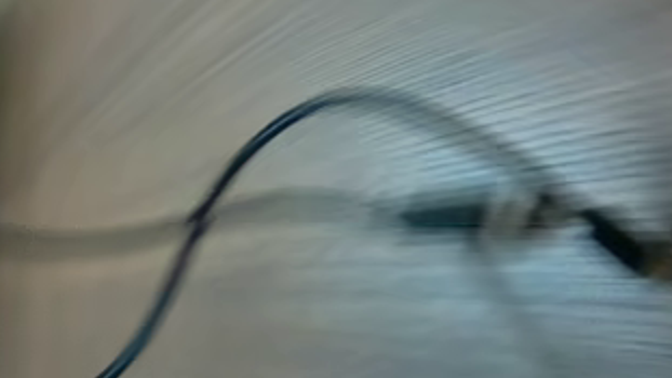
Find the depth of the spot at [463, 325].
0.214 meters
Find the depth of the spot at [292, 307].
0.288 meters
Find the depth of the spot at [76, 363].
0.522 meters
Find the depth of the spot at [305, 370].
0.277 meters
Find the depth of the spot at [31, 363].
0.635 meters
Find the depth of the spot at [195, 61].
0.388 meters
